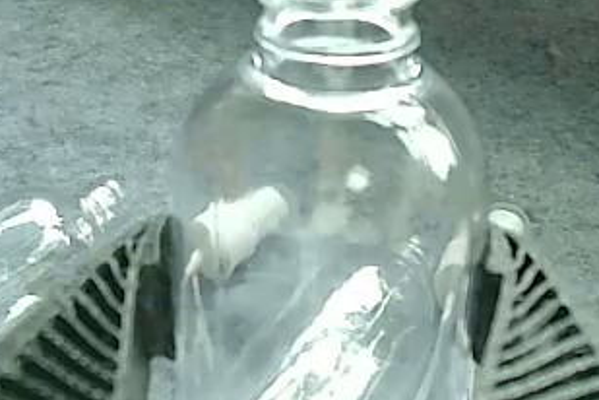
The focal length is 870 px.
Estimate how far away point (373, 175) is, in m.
0.115
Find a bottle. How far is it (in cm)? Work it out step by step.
Location: (328, 179)
Edges: (179, 233), (483, 233)
Size in pixels = 483 - 179 = 304 px
Actual size ≈ 4.2 cm
Distance from the camera = focal length × actual size / size in pixels = 870 × 4.2 / 304 = 12.0 cm
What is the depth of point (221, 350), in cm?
12.1
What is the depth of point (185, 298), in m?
0.121
